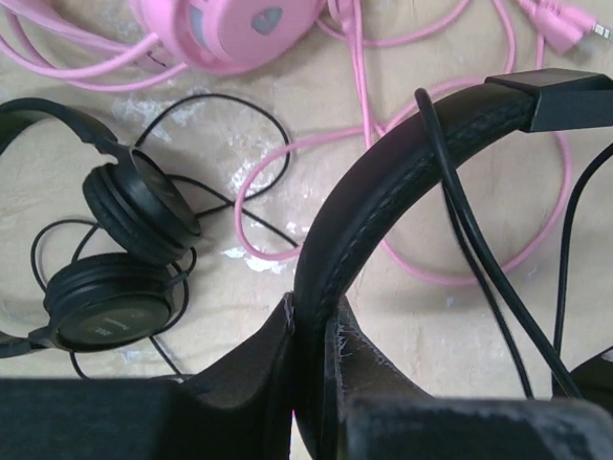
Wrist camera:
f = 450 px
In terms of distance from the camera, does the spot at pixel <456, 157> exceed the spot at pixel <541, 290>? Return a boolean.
false
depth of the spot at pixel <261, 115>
~290 millimeters
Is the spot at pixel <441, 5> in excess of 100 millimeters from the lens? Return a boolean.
true
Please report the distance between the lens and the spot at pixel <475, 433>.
~31 millimeters
